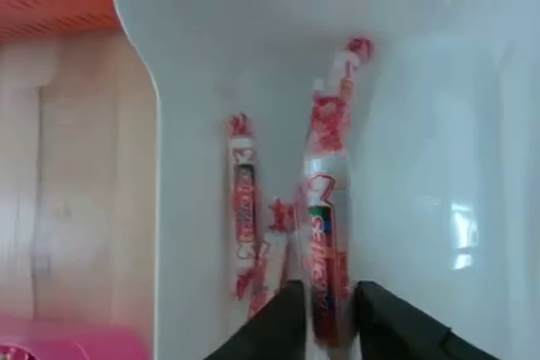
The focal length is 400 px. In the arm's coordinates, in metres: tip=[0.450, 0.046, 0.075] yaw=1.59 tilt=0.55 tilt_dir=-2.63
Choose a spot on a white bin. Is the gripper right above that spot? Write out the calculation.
White bin: at (492, 204)
Going straight down, the gripper lands at: (332, 297)
Offset right in the picture ≈ 0.053 m
Offset up in the picture ≈ 0.034 m
Picture right, in the arm's axes = (cos(yaw), sin(yaw)) = (cos(1.59), sin(1.59)) = (-0.019, 1.000)
Picture up, in the arm's axes = (-sin(yaw), cos(yaw)) = (-1.000, -0.019)
Move = offset right · picture right + offset up · picture up = 0.053 · (-0.019, 1.000) + 0.034 · (-1.000, -0.019) = (-0.035, 0.052) m
New position = tip + move = (0.450, 0.046) + (-0.035, 0.052) = (0.415, 0.098) m
Length of the move = √((-0.035)² + 0.052²) = 0.063 m
Lined up (within 0.02 m)? 0.063 ≥ 0.02, so no
